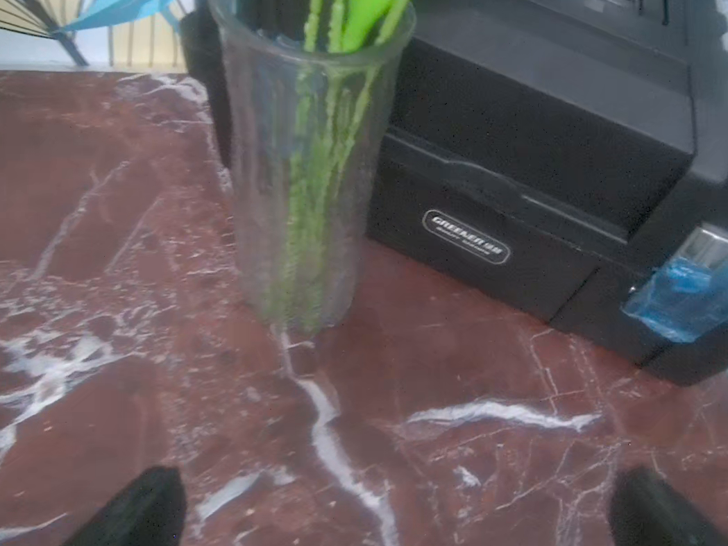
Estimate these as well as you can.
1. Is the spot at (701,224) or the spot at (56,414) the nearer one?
the spot at (701,224)
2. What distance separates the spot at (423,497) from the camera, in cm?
~27.9 cm
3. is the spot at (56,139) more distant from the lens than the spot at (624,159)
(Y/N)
Y
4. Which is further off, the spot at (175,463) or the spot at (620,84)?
the spot at (175,463)
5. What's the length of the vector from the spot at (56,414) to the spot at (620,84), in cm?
~33.7 cm
